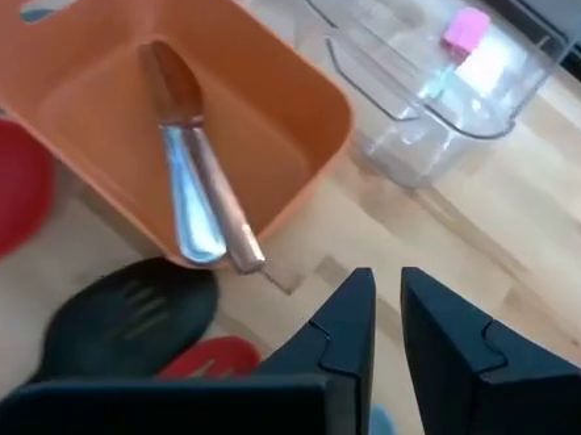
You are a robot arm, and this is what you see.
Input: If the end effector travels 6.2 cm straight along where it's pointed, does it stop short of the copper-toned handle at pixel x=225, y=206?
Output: Yes.
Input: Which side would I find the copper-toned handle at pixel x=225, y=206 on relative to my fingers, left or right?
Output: Left.
